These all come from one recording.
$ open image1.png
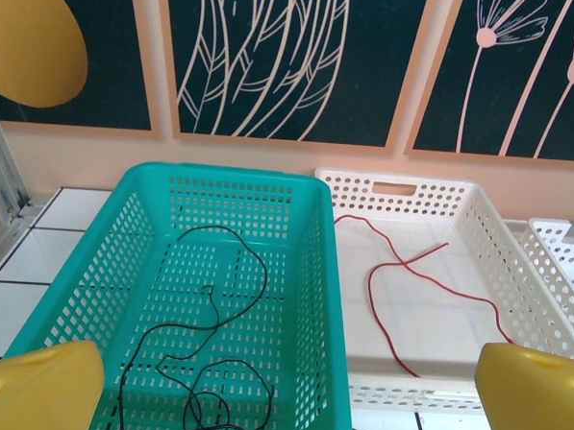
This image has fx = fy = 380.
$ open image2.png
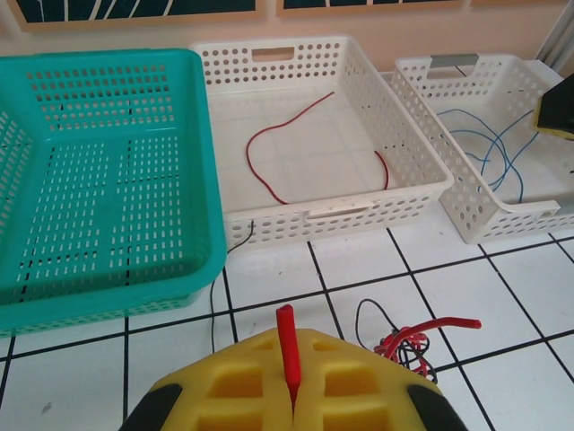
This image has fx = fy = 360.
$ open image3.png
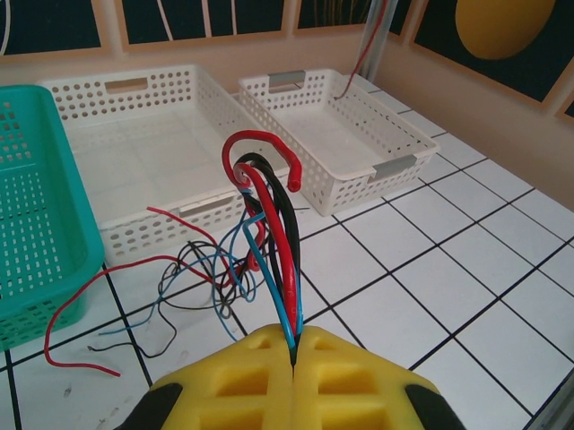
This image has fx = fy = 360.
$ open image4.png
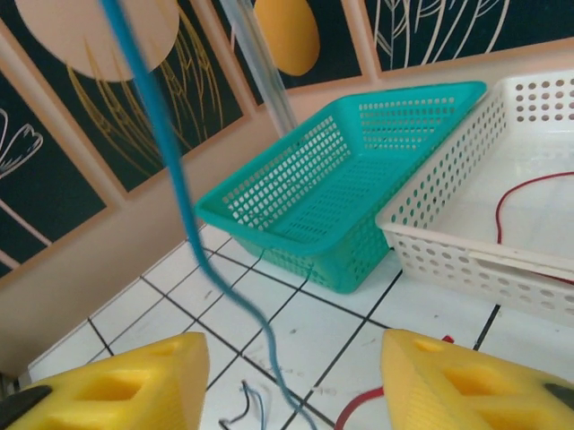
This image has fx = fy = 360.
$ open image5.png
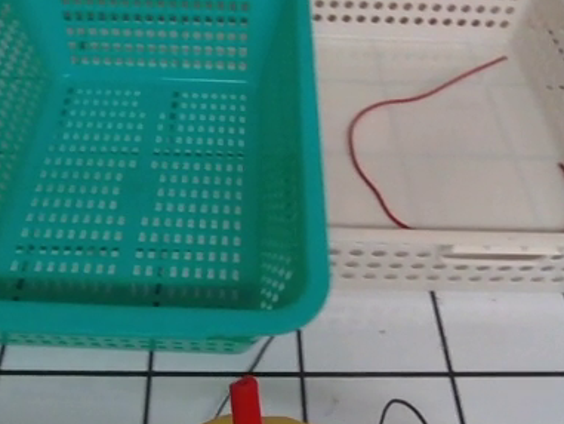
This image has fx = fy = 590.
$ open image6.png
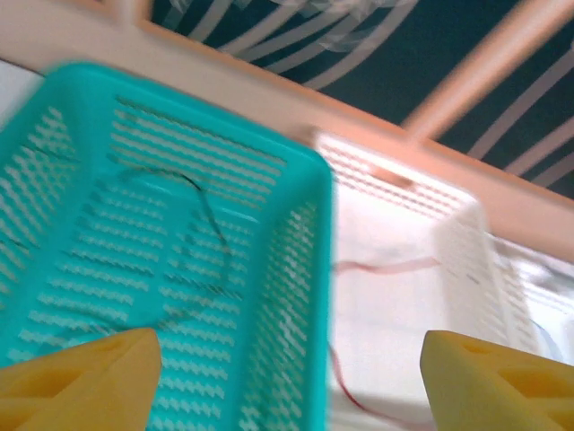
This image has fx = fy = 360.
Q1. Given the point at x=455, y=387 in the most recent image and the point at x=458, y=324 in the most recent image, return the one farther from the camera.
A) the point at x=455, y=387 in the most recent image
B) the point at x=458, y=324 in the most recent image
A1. B)

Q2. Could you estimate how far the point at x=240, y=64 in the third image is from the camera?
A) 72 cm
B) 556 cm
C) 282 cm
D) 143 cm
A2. A)

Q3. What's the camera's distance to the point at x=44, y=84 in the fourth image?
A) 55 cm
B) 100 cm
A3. A)

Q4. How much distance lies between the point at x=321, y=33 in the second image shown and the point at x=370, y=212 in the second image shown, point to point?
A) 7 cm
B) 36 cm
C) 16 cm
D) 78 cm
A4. B)

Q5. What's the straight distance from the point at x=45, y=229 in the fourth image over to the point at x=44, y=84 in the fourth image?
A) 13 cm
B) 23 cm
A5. B)

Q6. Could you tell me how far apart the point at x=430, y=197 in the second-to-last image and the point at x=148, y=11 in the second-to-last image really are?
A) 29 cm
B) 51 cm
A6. A)

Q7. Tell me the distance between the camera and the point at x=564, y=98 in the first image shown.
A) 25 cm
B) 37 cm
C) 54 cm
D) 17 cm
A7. C)

